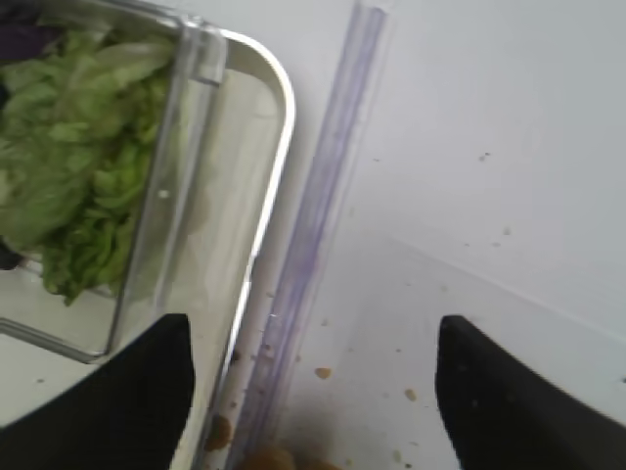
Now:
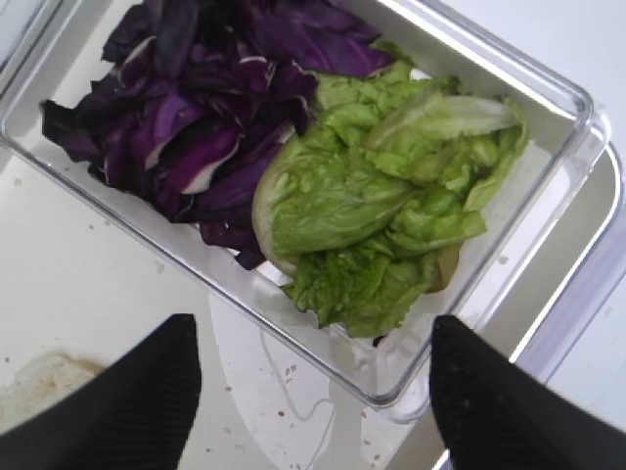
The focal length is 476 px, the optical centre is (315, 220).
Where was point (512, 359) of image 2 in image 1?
[242, 278]
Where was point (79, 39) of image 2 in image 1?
out of view
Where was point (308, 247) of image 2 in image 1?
[32, 234]
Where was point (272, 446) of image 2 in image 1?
hidden
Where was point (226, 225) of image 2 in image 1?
out of view
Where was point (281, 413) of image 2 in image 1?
hidden
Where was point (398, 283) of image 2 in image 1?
[123, 241]
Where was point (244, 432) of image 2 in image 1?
hidden
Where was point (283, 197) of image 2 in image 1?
[10, 193]
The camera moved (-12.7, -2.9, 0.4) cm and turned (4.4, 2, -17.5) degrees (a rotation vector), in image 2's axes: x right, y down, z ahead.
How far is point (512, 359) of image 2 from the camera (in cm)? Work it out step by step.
Same point in image 1: (242, 278)
Lens distortion: small
Without the rotation = (242, 278) rotated by (-4.4, -2, 17.5) degrees = (204, 288)
Shift in x = 204 - 512 = -308 px
Pixels from centre = 204 - 315 = -111 px
Depth = (focal length × move right - pixels from centre × move ahead) / shift = (476 × (-12.7) - (-111) × 0.4) / (-308) = (-6045.2 - (-44.4)) / (-308) = -6000.8 / (-308) = 19.5 cm
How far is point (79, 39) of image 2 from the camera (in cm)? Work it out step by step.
Same point in image 1: out of view, so can't triangulate
Estimated depth ≈ 23.4 cm
